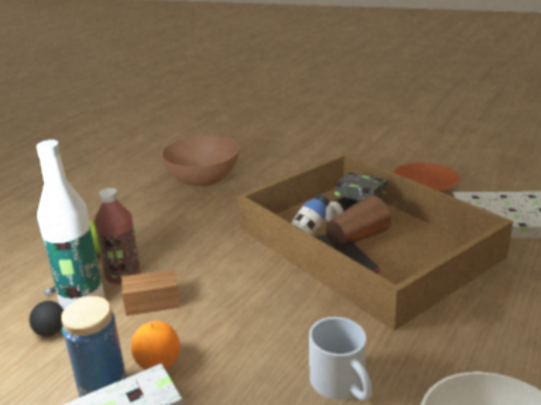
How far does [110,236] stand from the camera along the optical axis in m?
0.974

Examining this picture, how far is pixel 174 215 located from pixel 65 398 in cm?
51.0

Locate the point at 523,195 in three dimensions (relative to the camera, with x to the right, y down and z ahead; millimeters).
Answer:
(512, -17, 1208)

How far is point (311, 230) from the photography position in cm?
107.7

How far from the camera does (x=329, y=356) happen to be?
75.5 cm

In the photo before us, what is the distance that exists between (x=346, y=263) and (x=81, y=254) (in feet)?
1.398

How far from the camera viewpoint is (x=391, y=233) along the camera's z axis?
113.7cm

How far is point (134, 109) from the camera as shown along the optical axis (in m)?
1.870

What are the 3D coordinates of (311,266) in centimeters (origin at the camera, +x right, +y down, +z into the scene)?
(7.0, 11.0, 101.8)

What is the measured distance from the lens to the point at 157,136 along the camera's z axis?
1.647 meters

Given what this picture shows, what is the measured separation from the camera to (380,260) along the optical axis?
3.477 ft

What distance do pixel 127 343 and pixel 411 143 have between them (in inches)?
37.23

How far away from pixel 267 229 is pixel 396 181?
0.975 ft

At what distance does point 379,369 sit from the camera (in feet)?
2.741

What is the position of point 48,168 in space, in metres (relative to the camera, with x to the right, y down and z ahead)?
(-0.336, -0.051, 0.835)

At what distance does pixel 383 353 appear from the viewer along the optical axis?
86.2 centimetres
